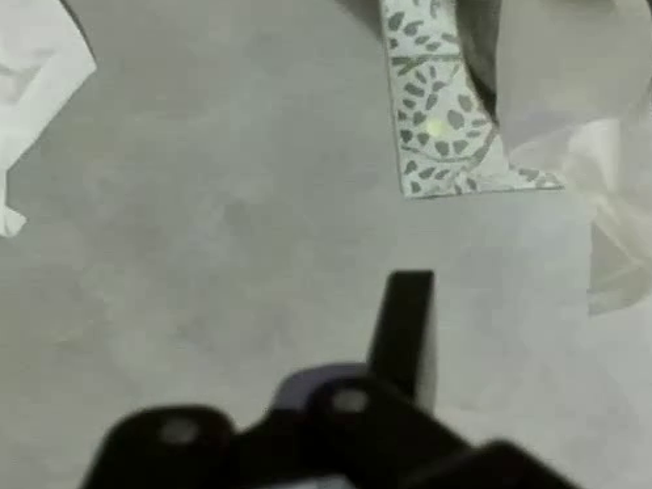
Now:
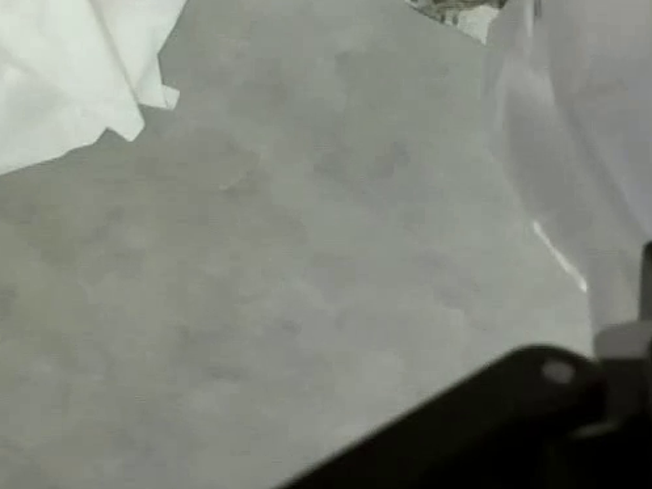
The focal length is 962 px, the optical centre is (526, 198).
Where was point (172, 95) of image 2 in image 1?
[15, 221]
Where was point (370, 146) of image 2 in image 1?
[247, 312]
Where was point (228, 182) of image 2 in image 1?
[64, 331]
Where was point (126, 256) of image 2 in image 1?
out of view
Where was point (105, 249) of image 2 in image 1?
out of view
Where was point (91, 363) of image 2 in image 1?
out of view
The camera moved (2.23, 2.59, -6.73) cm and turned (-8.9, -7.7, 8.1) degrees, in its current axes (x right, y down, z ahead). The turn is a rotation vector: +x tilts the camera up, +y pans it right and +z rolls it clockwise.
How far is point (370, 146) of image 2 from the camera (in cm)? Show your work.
In image 1: (247, 312)
Lens distortion: small
With the camera's turn undone = (247, 312) rotated by (8.9, 7.7, -8.1) degrees = (392, 189)
Disparity in y = 189 − 146 = 43 px
Pixels from centre = 189 − 198 = -9 px
Depth = (focal length × move down − pixels from centre × move ahead) / disparity = (962 × 2.59 − (-9) × (-6.73)) / 43 = (2491.58 − 60.57) / 43 = 2431.01 / 43 = 56.5 cm
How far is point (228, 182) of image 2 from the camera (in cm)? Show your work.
In image 1: (64, 331)
Lens distortion: small
With the camera's turn undone = (64, 331) rotated by (8.9, 7.7, -8.1) degrees = (230, 229)
Disparity in y = 229 − 182 = 47 px
Pixels from centre = 229 − 198 = 31 px
Depth = (focal length × move down − pixels from centre × move ahead) / disparity = (962 × 2.59 − 31 × (-6.73)) / 47 = (2491.58 − (-208.63)) / 47 = 2700.21 / 47 = 57.5 cm
